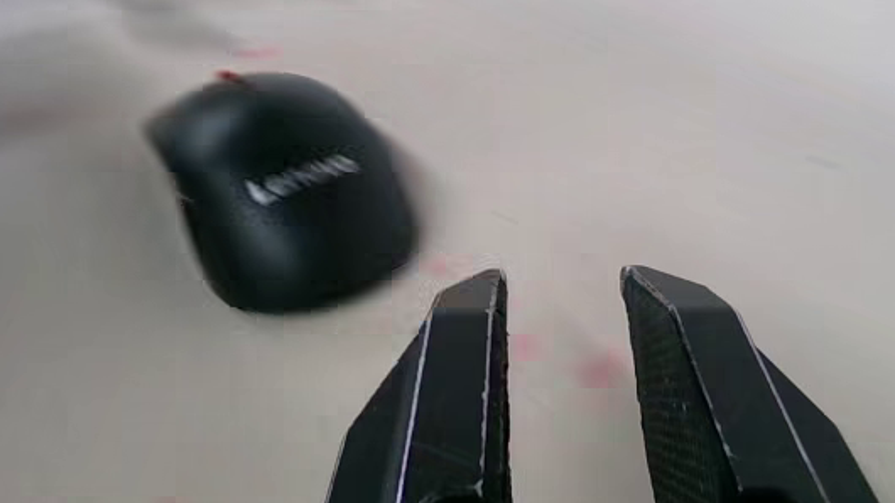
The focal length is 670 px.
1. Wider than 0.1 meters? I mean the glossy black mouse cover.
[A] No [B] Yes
A
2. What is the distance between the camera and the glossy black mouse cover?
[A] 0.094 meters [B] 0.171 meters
B
